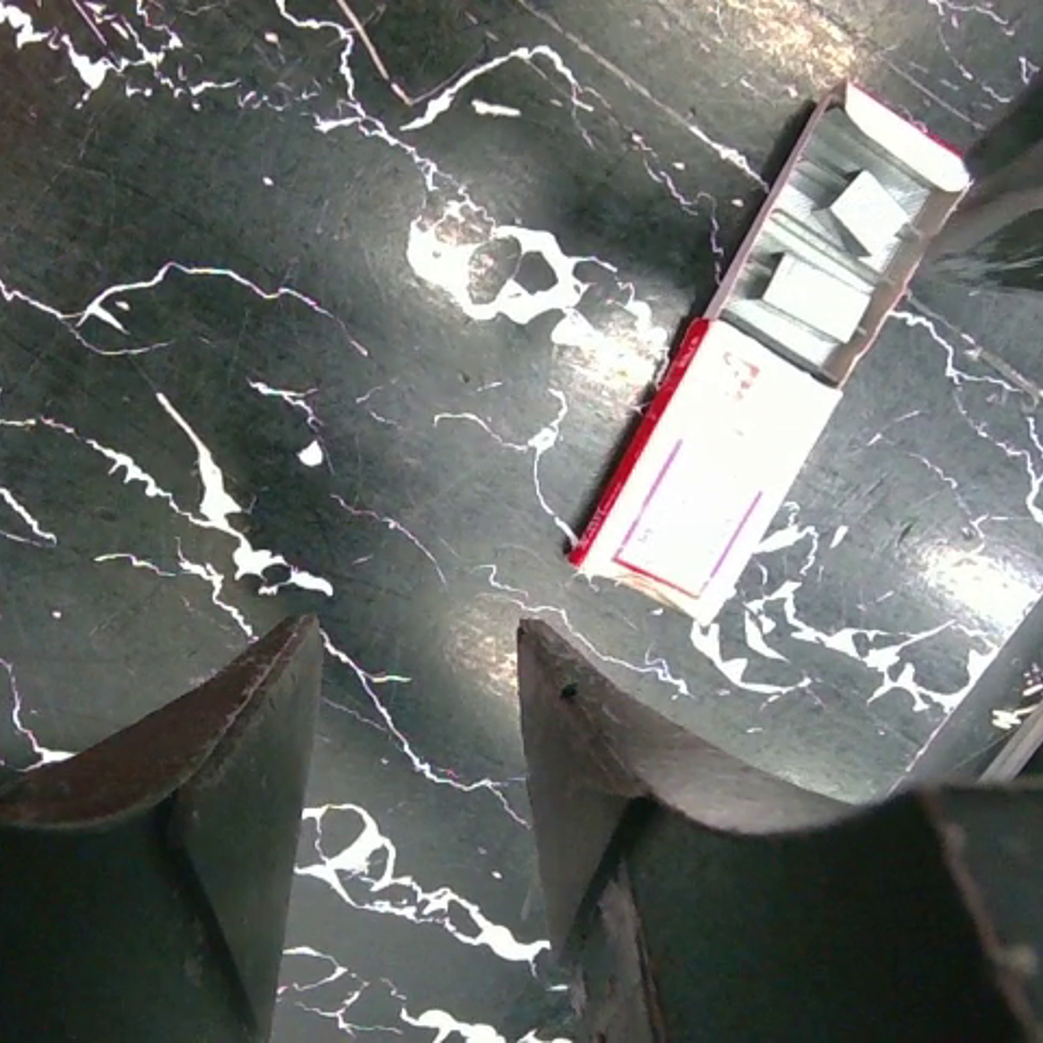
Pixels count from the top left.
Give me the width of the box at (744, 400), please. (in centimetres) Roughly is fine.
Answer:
4cm
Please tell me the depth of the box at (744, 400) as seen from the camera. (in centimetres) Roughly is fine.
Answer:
20cm
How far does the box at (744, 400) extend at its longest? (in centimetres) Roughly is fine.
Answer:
12cm
